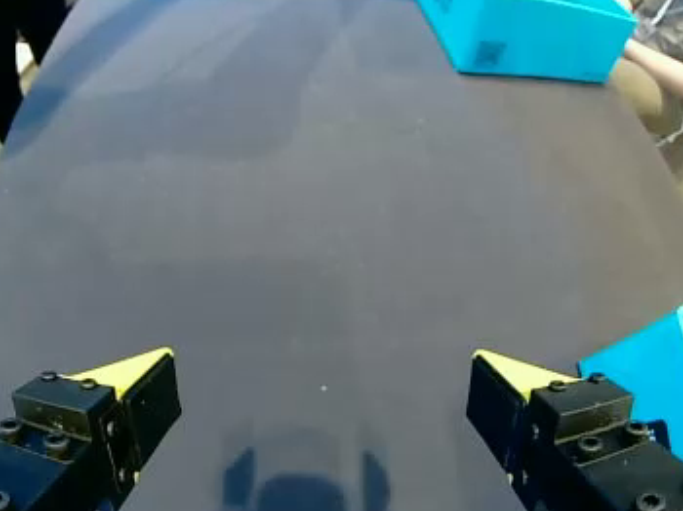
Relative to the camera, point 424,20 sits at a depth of 0.582 m.
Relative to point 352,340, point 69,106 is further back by 0.092 m.
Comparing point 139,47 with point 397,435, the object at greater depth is point 139,47.
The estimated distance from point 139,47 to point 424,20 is 0.455 m.
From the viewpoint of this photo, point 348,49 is 0.524 m away.
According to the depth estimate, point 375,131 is 0.456 m from the camera.
